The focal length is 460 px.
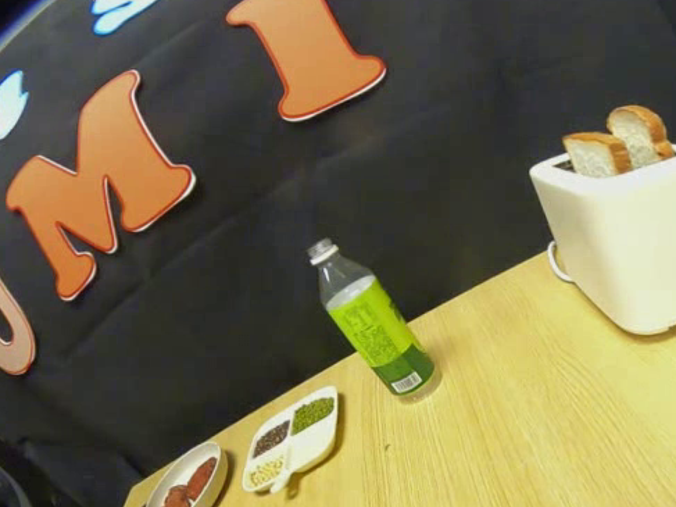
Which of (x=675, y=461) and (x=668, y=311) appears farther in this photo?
(x=668, y=311)

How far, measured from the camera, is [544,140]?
62.4 centimetres

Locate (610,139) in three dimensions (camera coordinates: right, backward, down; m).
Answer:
(0.196, -0.293, -0.113)

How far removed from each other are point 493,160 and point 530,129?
0.081 m

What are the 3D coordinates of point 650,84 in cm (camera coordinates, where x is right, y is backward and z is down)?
(46.0, -56.8, -36.2)

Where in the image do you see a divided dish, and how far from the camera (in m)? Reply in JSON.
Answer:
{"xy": [294, 439], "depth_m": 0.513}

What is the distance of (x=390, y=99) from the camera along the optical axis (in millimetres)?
637

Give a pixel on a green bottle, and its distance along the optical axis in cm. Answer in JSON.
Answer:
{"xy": [374, 322], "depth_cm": 43.3}

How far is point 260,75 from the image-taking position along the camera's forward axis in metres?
0.641

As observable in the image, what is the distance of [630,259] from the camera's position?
0.279 meters

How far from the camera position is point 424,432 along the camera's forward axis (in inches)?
15.26

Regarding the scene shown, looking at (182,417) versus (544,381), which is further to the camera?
(182,417)

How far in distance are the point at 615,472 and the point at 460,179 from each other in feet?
1.738

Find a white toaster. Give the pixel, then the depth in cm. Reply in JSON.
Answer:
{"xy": [639, 236], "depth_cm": 27.1}

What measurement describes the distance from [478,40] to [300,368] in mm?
662

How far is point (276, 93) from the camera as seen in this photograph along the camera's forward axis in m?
0.648

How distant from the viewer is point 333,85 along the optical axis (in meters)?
0.639

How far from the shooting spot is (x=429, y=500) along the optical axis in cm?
29.7

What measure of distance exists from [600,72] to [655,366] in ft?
1.842

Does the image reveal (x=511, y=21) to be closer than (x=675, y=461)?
No
